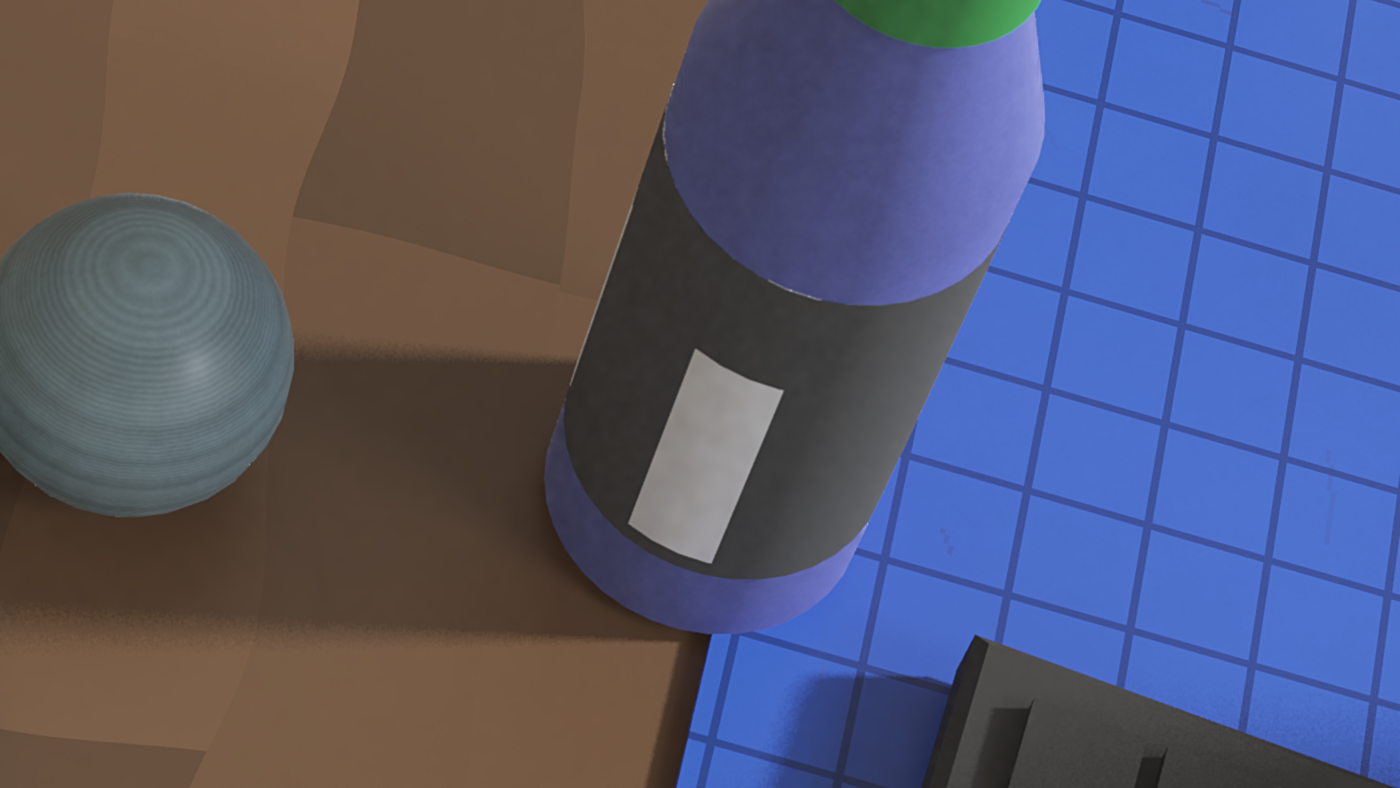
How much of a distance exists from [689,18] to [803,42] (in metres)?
0.151

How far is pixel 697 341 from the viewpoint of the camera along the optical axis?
581mm

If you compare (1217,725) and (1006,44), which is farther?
(1217,725)

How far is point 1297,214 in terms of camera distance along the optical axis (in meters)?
0.693

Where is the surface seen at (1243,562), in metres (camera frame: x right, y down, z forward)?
(0.077, 0.024, 0.657)

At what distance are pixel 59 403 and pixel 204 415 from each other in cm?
1.9

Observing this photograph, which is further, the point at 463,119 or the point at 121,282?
the point at 463,119

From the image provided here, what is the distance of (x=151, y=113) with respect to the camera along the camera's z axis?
0.662 m

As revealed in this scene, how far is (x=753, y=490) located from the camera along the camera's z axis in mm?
601

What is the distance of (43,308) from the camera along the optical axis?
59.6cm

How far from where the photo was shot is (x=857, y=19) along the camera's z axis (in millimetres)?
537

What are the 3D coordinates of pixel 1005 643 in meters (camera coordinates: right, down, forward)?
(0.042, 0.034, 0.641)

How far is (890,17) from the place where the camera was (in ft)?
1.743

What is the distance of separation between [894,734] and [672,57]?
0.116 meters

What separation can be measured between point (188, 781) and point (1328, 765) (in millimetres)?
153

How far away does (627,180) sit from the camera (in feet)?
2.210
